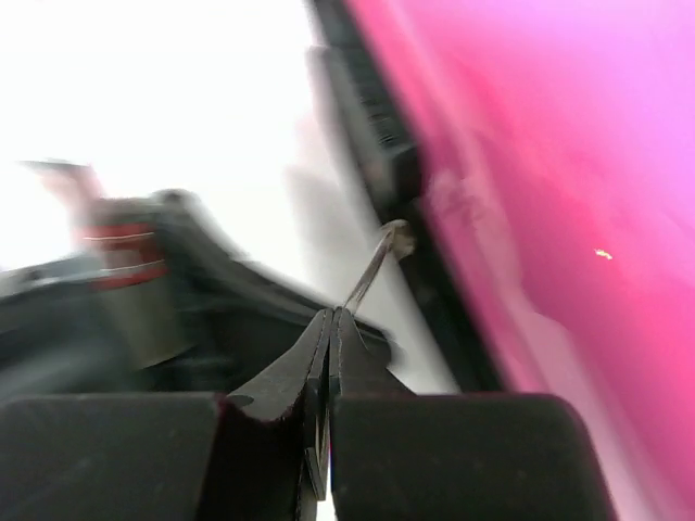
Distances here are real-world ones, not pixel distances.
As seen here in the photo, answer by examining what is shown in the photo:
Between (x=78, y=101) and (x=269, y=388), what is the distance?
482 millimetres

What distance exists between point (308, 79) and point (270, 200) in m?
0.116

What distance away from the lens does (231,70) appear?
1.326 feet

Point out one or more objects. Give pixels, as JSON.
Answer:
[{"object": "dark zipper track", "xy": [364, 109]}]

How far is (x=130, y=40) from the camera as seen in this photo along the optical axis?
444 mm

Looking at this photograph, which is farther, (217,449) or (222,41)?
(222,41)

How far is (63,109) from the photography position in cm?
43.9

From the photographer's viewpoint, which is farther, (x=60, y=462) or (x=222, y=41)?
(x=222, y=41)

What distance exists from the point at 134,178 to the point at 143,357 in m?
0.299

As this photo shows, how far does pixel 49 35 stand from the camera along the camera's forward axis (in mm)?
474

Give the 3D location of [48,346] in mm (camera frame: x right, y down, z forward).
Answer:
(-108, 30, 153)

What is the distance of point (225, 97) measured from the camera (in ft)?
1.301

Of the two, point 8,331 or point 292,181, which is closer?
point 8,331

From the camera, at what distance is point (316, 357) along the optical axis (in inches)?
3.92

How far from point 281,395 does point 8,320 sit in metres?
0.133

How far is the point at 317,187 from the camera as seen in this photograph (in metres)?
0.344

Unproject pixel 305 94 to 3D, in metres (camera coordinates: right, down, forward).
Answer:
(-0.038, -0.147, 0.372)

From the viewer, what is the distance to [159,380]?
5.97 inches
